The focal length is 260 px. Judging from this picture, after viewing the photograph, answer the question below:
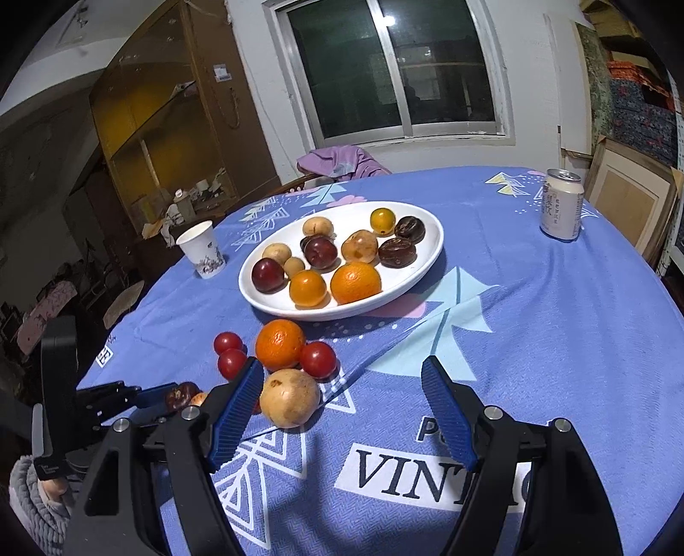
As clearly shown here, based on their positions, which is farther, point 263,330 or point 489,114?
point 489,114

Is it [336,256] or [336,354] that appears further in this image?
[336,256]

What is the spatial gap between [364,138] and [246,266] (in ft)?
4.439

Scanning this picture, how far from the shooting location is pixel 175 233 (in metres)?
1.244

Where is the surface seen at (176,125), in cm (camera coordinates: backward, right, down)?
(-123.0, -111.9, -111.7)

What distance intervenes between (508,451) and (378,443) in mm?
118

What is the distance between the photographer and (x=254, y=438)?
0.174 meters

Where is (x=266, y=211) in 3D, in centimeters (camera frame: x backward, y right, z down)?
(-62.3, -19.5, -20.4)

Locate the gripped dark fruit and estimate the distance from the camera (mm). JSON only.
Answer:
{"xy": [182, 396], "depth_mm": 198}

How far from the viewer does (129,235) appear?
1.480 m

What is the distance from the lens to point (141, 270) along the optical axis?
152.1 cm

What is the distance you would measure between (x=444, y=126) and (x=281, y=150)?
0.949 m

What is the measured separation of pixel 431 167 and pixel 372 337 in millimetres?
1315

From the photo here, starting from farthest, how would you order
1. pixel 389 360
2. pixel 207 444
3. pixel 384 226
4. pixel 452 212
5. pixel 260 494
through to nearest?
1. pixel 452 212
2. pixel 384 226
3. pixel 389 360
4. pixel 260 494
5. pixel 207 444

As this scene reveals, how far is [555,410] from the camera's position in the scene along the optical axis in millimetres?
126

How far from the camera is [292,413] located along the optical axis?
160 millimetres

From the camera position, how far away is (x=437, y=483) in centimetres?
12.1

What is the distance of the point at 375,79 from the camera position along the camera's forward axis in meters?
1.099
